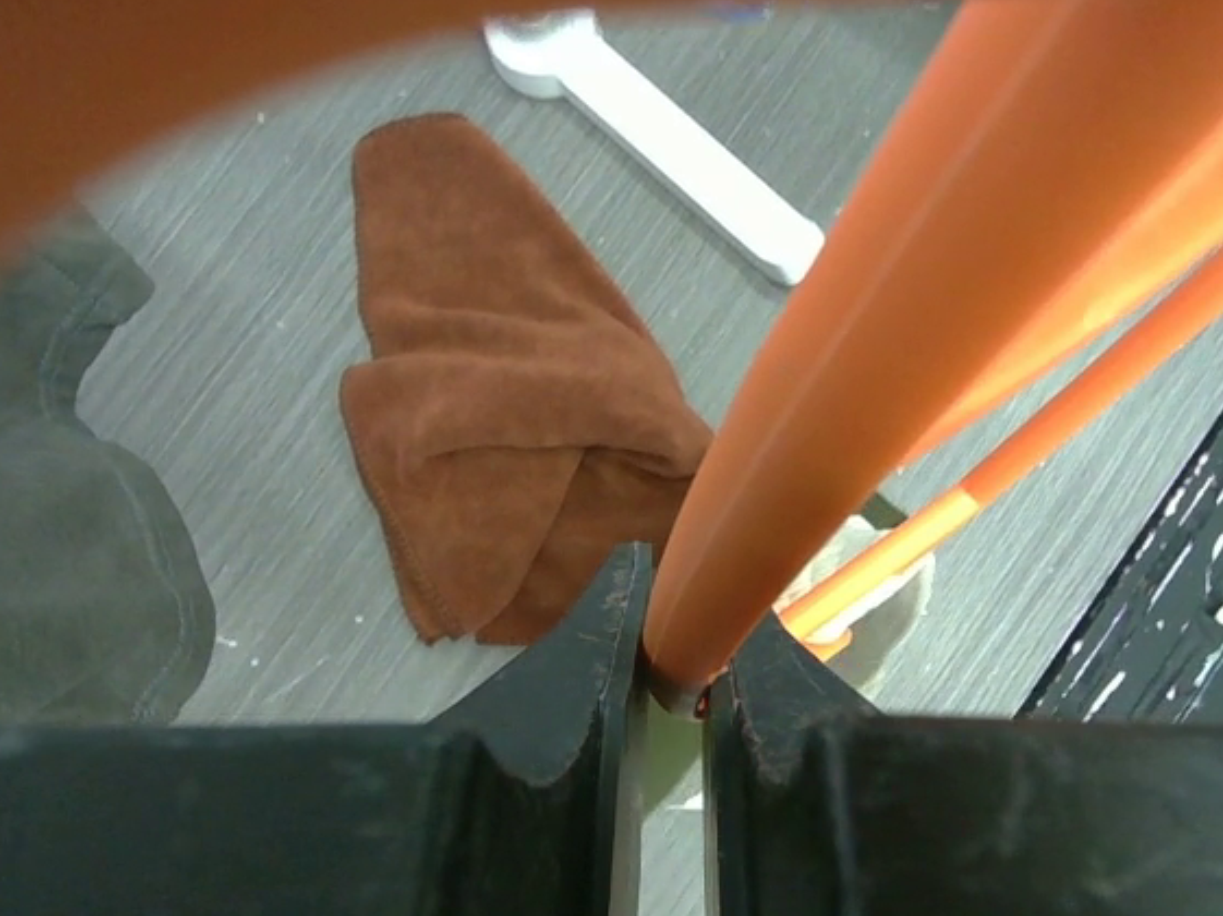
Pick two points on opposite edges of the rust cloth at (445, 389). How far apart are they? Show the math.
True size ≈ 14.9 cm
Endpoints: (353, 446), (616, 287)
Size in pixels = √((616 - 353)² + (446 - 287)²) = 307 px
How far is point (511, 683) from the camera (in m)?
0.090
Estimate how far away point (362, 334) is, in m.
0.480
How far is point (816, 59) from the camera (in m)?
0.490
